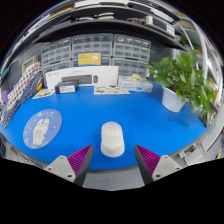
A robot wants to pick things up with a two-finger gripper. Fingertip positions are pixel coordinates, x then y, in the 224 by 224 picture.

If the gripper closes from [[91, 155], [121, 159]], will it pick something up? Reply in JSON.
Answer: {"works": false, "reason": "slips"}

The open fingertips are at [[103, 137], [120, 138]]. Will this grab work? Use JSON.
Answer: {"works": false, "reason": "too_narrow"}

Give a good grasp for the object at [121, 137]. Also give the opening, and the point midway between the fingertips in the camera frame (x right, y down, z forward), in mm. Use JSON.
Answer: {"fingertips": [[98, 138], [125, 138]], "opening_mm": 80, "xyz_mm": [-1, 78, 243]}

